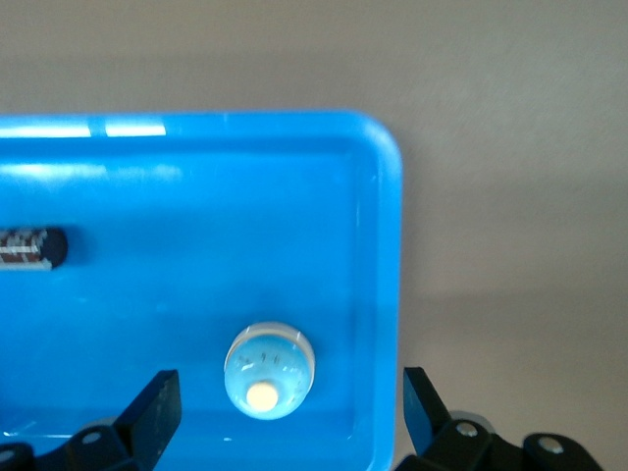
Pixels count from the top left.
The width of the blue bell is 6.1 centimeters.
